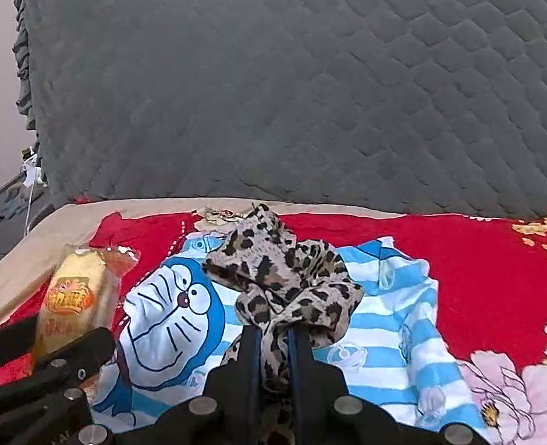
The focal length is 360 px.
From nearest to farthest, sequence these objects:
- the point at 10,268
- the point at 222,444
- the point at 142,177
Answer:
the point at 222,444, the point at 10,268, the point at 142,177

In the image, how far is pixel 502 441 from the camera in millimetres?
209

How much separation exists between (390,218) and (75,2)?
0.75 meters

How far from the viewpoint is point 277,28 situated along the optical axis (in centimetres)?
51.4

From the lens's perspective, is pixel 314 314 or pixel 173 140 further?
pixel 173 140

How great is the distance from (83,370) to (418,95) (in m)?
0.55

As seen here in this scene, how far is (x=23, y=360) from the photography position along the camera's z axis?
33.3cm

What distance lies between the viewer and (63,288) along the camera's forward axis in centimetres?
17.2

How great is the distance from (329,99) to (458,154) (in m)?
0.23

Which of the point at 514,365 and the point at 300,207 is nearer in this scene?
the point at 514,365

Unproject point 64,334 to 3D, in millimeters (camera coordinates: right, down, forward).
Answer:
(-108, 56, 155)

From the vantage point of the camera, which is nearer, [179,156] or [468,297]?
[468,297]

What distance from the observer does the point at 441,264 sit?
41.1 cm

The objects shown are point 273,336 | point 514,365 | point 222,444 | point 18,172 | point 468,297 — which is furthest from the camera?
point 18,172

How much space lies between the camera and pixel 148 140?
641 millimetres

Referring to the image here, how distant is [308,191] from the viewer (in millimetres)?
613

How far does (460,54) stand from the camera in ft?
1.51

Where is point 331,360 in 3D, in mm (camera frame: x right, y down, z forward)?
(57, 133, 324)

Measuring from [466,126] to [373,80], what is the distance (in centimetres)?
16.8

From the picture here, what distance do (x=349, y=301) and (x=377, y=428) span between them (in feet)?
0.21

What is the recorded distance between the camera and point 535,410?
0.737 feet

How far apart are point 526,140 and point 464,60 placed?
0.17m

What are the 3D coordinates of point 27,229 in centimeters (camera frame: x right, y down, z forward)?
(-60.2, 0.9, 72.3)
